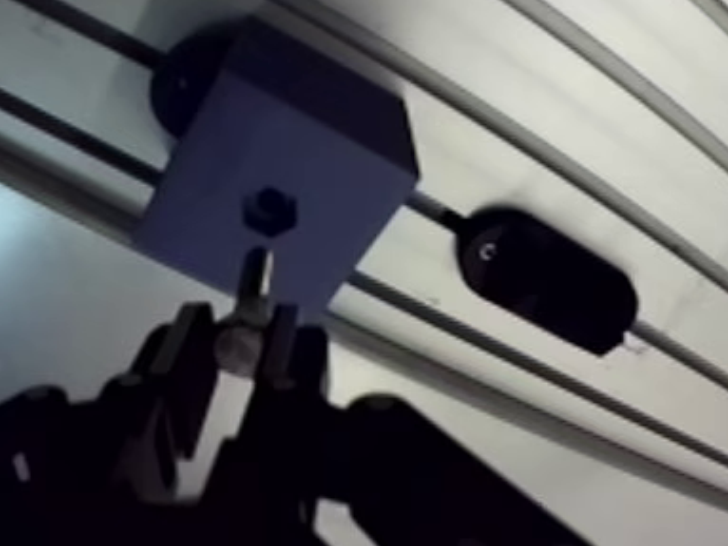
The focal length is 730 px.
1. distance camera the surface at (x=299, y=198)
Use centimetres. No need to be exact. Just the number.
24
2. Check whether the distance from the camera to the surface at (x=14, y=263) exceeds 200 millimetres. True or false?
True.
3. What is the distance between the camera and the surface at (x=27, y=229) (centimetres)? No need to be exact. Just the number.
31
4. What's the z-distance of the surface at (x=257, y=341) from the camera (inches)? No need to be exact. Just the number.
7
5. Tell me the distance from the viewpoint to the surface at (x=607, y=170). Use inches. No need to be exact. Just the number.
12
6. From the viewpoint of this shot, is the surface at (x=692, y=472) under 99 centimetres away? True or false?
True.
